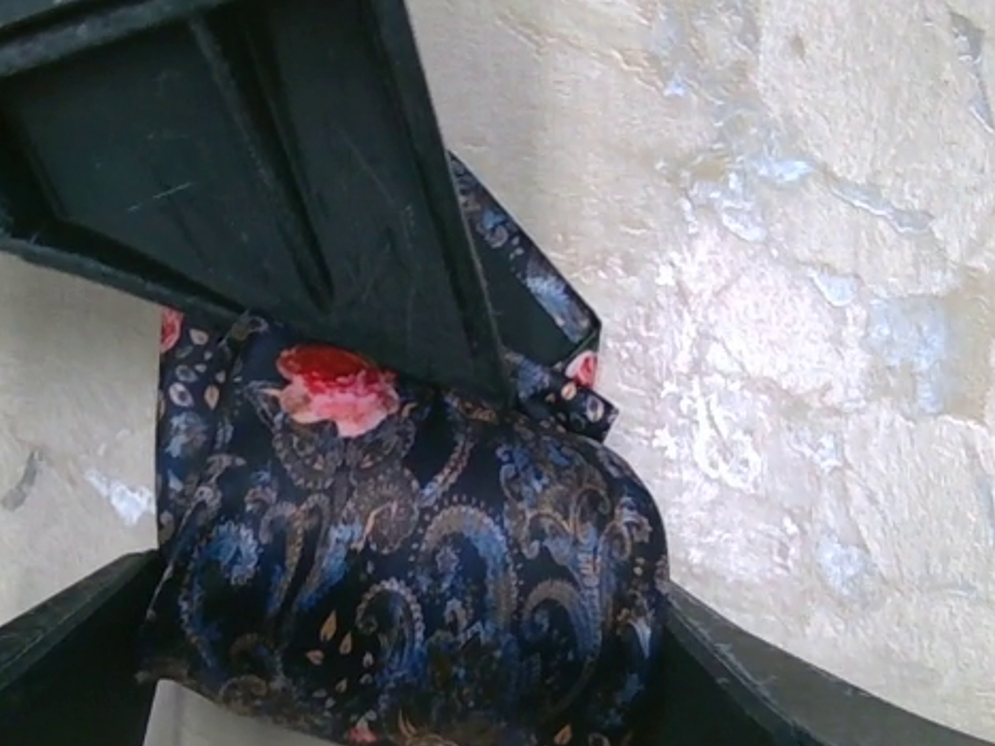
**Where does the fabric seen at column 413, row 543 sit laterally compared with the fingertips?**
right 5 millimeters

**What's the camera's distance to the fabric seen at column 413, row 543?
[A] 120 millimeters [B] 61 millimeters [C] 168 millimeters [D] 85 millimeters**
[A]

